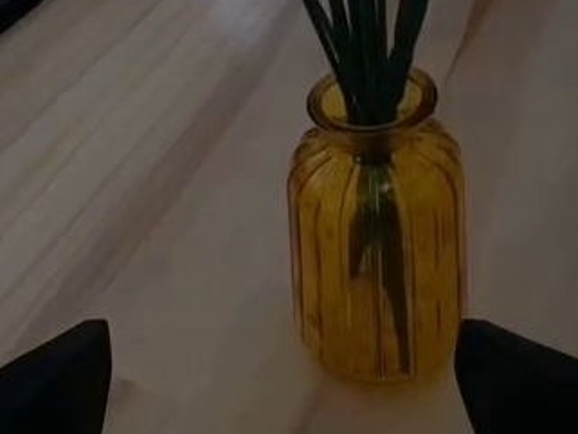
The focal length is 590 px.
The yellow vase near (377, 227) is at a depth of 0.19m.
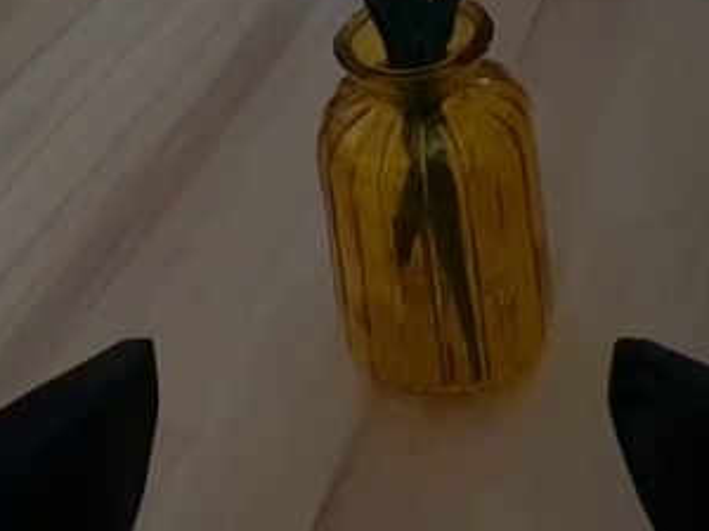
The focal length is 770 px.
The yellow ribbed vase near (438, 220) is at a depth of 0.20m.
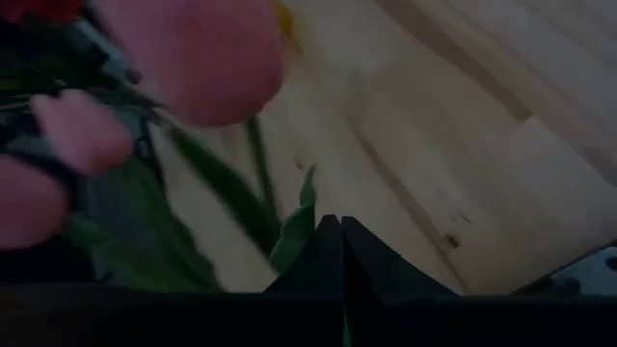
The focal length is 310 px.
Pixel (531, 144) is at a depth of 0.28m.
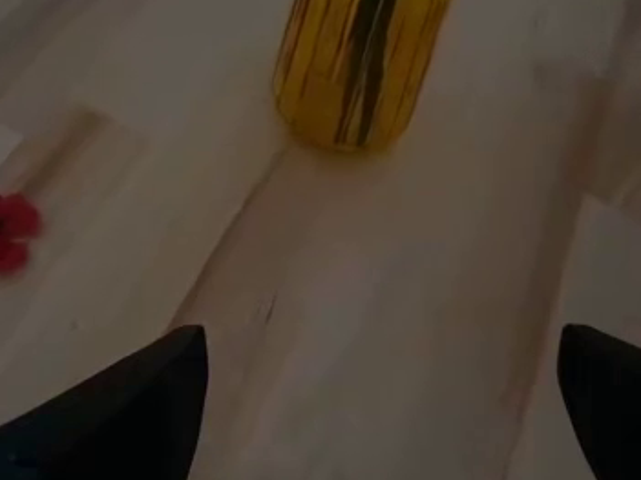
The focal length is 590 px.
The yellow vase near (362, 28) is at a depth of 0.22m.
